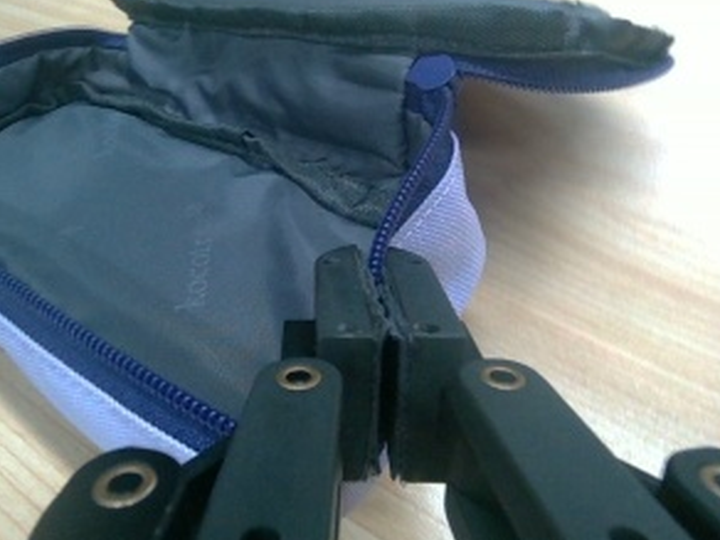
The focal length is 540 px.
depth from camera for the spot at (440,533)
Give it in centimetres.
12.5 centimetres.
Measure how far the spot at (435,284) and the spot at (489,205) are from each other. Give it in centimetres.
9.8 centimetres.
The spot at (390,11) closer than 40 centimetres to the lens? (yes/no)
Yes.
